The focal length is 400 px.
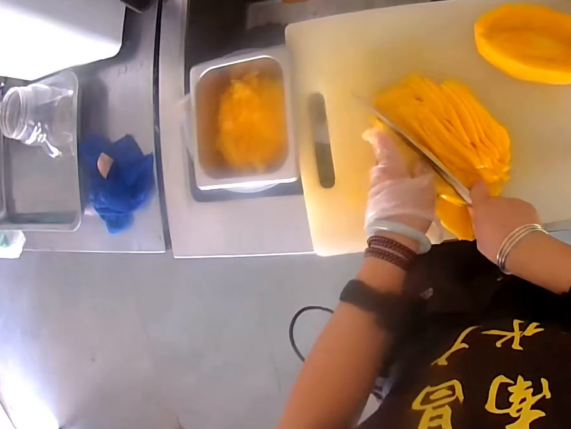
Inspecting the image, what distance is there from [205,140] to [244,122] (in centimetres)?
6.2

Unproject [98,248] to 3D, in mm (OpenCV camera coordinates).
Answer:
(-340, 65, 646)

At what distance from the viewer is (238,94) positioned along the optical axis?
553 mm

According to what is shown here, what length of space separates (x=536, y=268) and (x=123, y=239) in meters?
0.599

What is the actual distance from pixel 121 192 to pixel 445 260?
52.2cm

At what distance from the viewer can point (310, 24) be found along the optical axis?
0.461 meters

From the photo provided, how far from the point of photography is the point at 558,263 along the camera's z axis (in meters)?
0.305

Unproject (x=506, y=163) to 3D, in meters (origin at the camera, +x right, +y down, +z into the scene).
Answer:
(0.258, -0.059, 0.409)

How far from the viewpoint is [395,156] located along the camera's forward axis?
42.7 centimetres

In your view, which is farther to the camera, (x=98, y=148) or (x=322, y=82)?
(x=98, y=148)

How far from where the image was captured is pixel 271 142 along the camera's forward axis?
0.542m

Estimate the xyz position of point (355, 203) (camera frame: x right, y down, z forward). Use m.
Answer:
(0.085, -0.014, 0.475)

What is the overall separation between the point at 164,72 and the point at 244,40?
10.42 inches

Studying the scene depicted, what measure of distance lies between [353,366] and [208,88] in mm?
430

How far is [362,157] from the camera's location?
0.464 meters

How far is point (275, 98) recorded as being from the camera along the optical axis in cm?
54.3

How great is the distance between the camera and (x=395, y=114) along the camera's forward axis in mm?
440

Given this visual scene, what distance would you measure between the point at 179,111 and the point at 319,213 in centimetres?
26.6

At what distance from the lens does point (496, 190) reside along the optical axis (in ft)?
1.368
